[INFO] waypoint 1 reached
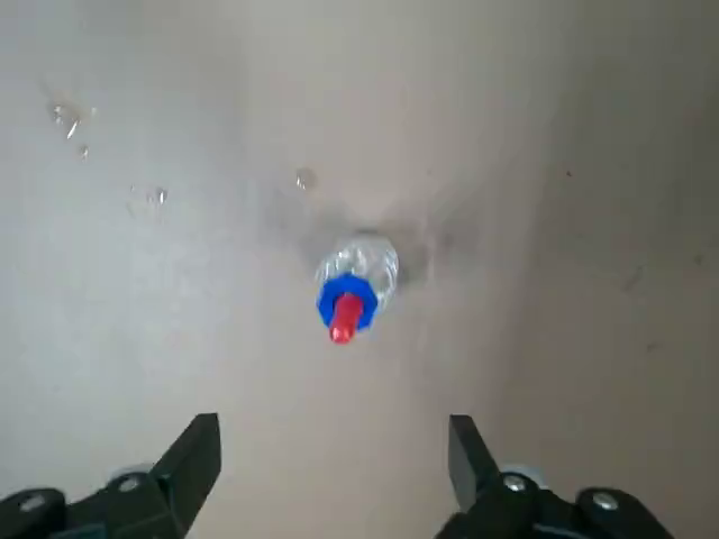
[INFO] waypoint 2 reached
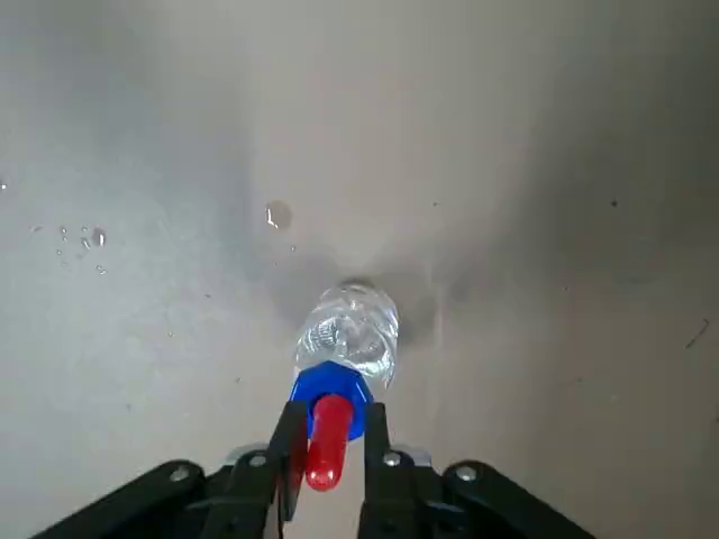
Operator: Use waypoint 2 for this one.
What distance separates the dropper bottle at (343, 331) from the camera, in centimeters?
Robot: It's about 21.4 centimeters away.
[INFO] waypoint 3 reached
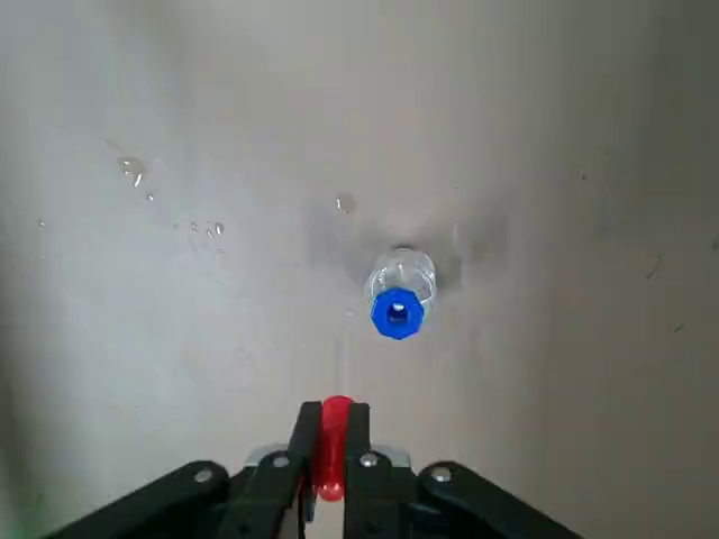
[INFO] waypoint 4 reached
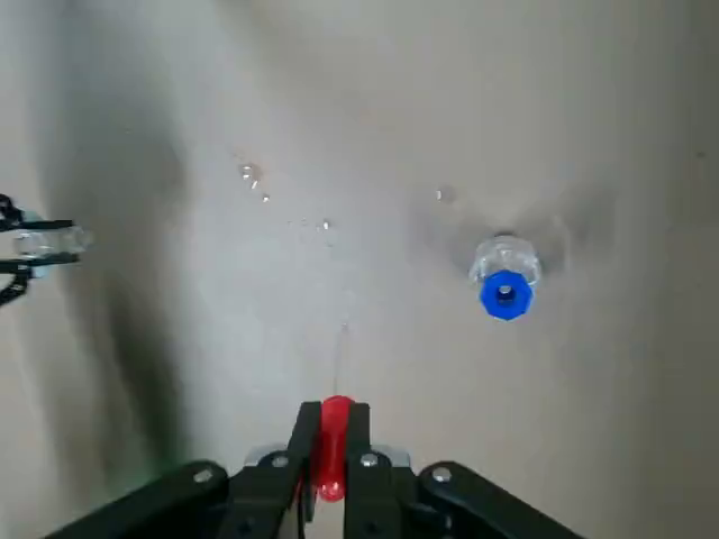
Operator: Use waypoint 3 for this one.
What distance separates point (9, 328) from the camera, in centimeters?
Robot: Looks like 48.6 centimeters.
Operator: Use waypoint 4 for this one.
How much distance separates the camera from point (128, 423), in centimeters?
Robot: That's 63.4 centimeters.
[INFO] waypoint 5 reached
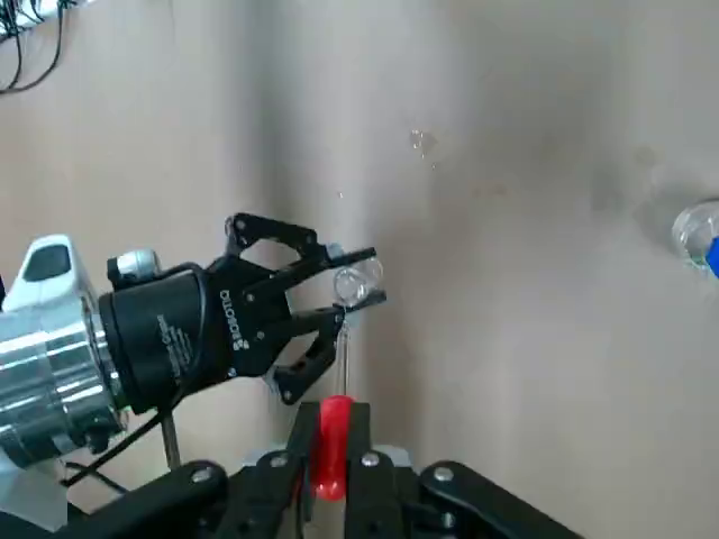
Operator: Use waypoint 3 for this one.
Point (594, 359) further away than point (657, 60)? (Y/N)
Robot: Y
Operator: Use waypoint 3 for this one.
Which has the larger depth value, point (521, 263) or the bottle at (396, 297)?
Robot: Point (521, 263), it's more distant.
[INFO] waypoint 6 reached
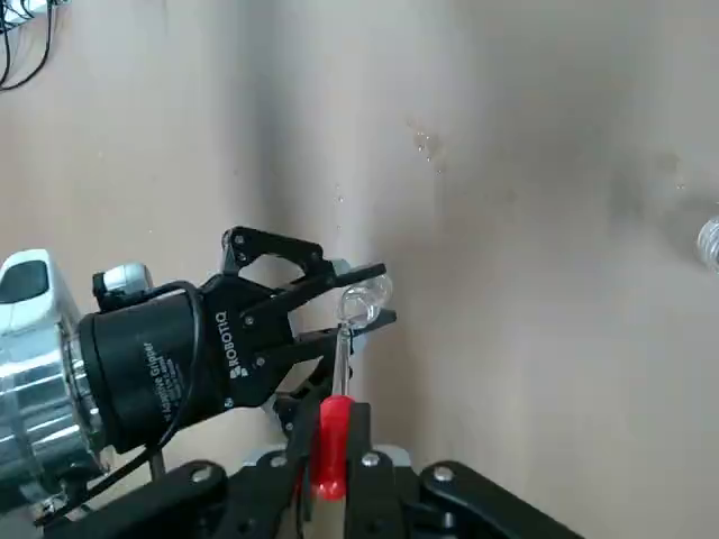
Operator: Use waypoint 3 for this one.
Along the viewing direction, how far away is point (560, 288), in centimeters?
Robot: The depth is 37.8 centimeters.
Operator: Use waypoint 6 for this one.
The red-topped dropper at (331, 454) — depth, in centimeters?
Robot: I'd estimate 13.1 centimeters.
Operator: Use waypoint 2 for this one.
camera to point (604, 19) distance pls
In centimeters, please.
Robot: Approximately 23.1 centimeters.
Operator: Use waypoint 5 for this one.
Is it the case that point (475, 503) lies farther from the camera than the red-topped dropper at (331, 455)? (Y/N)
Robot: N
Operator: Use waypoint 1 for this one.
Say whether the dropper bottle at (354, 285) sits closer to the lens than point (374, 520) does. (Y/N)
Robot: Y
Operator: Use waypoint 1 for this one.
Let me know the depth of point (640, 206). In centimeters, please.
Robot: 32.2 centimeters.
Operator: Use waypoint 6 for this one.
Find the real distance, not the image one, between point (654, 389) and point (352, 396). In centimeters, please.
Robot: Around 34.5 centimeters.
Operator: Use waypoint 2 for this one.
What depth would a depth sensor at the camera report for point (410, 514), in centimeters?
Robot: It's 8.2 centimeters away.
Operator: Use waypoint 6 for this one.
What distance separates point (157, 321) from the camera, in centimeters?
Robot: Its depth is about 23.1 centimeters.
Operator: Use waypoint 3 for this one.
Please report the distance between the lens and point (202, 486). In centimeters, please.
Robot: The depth is 9.9 centimeters.
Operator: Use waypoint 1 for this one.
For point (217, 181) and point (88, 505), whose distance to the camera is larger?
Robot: That would be point (217, 181).
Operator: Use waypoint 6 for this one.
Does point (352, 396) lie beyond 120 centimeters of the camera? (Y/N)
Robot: N
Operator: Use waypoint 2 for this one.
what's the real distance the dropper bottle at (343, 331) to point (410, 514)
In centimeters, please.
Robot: I get 13.4 centimeters.
